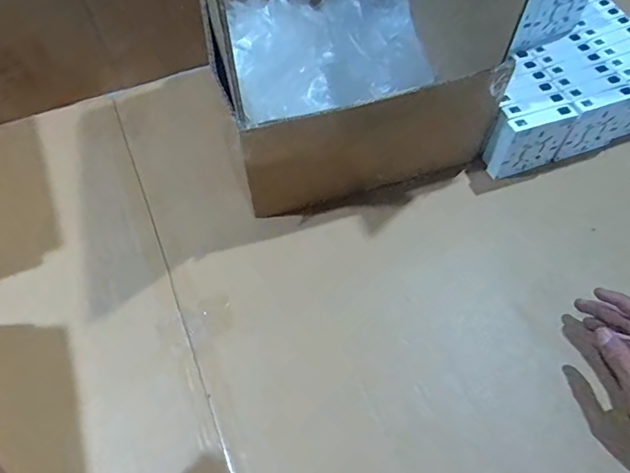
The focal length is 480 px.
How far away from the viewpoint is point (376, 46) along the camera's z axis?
0.650 meters

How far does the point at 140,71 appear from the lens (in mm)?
672

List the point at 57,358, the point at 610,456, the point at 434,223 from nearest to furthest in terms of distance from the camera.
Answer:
the point at 610,456
the point at 57,358
the point at 434,223

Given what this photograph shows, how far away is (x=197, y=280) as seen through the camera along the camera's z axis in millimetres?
542

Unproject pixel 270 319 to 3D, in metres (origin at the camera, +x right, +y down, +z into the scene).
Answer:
(-0.048, 0.089, 0.515)

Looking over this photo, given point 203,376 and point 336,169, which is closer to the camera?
point 203,376

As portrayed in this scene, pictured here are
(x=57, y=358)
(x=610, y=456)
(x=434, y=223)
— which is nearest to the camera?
(x=610, y=456)

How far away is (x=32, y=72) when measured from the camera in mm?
650

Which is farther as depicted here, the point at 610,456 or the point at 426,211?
the point at 426,211

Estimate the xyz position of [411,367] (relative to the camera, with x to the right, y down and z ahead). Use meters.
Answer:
(0.099, 0.134, 0.492)

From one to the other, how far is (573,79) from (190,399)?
60.1cm

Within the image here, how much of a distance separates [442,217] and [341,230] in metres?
0.131

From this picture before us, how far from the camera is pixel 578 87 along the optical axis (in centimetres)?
60.7

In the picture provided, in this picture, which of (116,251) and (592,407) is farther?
(116,251)

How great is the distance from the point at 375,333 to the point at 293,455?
0.145 m

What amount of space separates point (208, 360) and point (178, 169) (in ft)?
0.852

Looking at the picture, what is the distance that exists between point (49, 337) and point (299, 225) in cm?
30.5

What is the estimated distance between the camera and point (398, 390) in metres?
0.478

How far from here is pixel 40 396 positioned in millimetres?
502

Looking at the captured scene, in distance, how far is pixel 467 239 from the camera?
59.6 cm

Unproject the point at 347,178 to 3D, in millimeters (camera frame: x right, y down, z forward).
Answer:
(40, -71, 578)

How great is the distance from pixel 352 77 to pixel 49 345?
1.580ft

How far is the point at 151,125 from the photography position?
0.664 m
